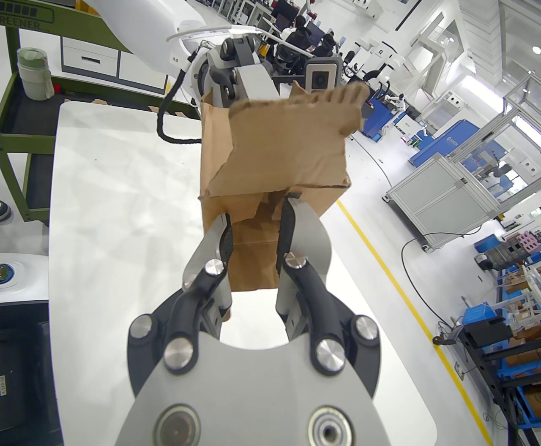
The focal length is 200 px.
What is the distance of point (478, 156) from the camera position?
2426mm

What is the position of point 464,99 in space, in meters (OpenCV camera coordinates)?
(5.644, -3.241, 5.097)

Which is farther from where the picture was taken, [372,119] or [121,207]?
[372,119]

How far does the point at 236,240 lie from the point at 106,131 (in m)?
0.501

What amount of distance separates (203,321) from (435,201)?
3.472 metres

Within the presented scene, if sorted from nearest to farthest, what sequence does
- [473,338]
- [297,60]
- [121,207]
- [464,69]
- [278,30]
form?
1. [121,207]
2. [473,338]
3. [278,30]
4. [297,60]
5. [464,69]

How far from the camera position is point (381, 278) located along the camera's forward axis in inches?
70.32

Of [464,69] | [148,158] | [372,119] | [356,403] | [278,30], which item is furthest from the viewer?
[464,69]

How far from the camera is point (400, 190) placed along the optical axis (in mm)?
2925

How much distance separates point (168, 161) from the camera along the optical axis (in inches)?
19.07

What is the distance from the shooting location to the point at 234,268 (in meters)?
0.142

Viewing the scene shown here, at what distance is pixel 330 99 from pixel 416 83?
775.9 cm

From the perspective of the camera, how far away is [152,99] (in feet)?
2.680

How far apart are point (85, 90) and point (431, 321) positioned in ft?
9.406

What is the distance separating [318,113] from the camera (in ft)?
0.253

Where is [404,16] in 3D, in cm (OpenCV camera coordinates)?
(384.0, -536.5, 488.1)

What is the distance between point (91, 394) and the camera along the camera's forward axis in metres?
0.223

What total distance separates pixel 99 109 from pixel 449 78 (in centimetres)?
845.5

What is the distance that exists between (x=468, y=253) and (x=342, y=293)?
207.28 inches

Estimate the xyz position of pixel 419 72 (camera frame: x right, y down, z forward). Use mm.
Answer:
(4426, -4008, 5281)

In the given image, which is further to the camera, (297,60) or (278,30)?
(297,60)

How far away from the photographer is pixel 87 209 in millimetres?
341

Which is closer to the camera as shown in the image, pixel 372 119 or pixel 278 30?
pixel 278 30
